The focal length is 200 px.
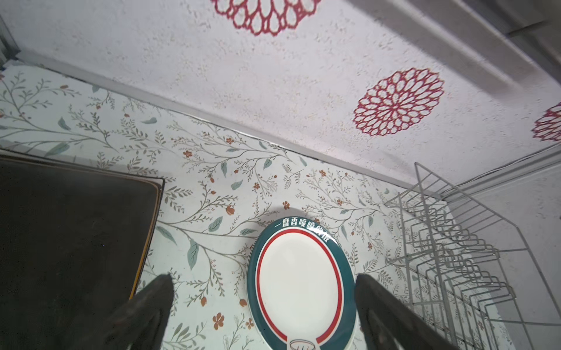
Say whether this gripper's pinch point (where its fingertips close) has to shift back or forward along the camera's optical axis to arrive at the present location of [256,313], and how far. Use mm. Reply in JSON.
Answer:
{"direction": "forward", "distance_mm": 171}

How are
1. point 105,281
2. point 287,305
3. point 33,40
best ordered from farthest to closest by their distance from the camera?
point 33,40, point 287,305, point 105,281

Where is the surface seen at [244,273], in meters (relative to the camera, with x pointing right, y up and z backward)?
(-0.031, -0.148, -0.309)

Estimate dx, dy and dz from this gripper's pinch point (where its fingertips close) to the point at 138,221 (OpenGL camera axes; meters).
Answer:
(-0.160, -0.007, -0.158)

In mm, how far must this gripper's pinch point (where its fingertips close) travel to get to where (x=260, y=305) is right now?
221

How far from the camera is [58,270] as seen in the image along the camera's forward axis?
20.6cm

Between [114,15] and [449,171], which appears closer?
[114,15]

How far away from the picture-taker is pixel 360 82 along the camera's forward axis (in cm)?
39.2

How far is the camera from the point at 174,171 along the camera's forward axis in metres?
0.343

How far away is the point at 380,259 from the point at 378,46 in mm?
397

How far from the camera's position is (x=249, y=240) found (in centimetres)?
33.8

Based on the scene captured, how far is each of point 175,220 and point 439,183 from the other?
2.662ft

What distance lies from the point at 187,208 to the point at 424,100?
1.705 ft

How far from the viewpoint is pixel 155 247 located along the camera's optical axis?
0.280m

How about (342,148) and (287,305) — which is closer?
(287,305)

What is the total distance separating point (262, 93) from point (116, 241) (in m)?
0.347

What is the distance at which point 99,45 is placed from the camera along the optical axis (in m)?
0.350

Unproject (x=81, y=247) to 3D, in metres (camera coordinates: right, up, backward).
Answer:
(-0.206, -0.078, -0.222)

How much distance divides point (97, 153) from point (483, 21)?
2.075ft

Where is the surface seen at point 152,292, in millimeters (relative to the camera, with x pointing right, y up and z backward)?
(-42, -42, -75)

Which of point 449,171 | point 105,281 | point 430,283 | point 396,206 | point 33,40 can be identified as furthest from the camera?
point 449,171

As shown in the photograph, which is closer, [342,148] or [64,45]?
[64,45]

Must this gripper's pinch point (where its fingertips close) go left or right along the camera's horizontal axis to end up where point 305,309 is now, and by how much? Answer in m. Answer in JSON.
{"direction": "right", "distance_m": 0.069}

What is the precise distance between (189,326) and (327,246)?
252 mm

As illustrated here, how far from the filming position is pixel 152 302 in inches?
2.83

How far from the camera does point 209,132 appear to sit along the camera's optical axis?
0.411m

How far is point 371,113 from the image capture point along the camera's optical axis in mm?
451
